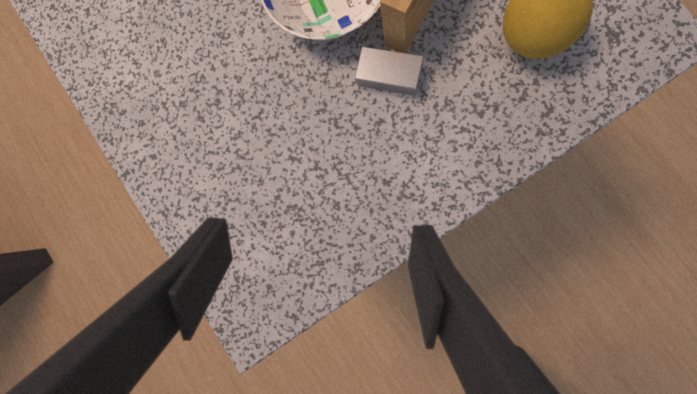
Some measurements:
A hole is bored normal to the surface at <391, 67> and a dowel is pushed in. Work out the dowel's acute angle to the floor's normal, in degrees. 0 degrees
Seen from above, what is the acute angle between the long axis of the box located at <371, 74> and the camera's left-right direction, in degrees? 13 degrees
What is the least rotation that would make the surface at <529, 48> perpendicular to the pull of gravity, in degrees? 82 degrees
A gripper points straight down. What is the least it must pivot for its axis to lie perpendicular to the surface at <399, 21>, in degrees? 90 degrees
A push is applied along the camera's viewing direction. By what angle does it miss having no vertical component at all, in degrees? 80 degrees
